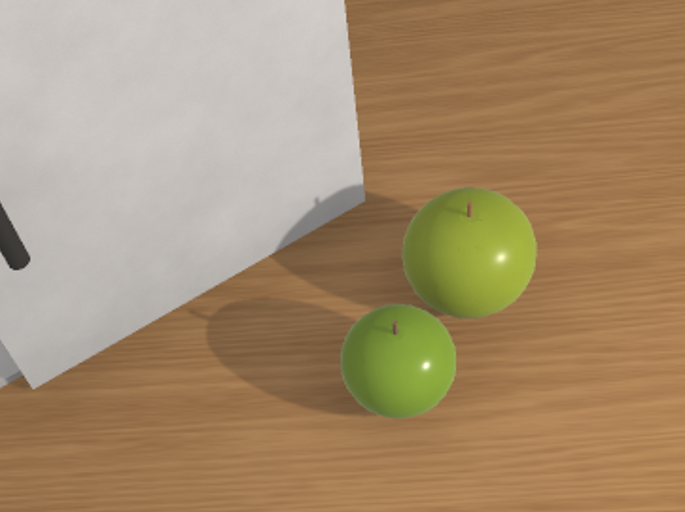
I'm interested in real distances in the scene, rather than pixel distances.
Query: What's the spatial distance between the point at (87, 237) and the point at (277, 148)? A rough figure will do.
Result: 0.11 meters
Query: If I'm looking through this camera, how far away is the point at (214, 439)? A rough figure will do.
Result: 0.60 meters
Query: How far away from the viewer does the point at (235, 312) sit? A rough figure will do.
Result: 0.65 meters
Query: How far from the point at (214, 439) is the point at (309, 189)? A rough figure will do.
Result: 0.16 meters
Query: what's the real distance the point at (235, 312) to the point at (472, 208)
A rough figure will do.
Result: 0.15 meters
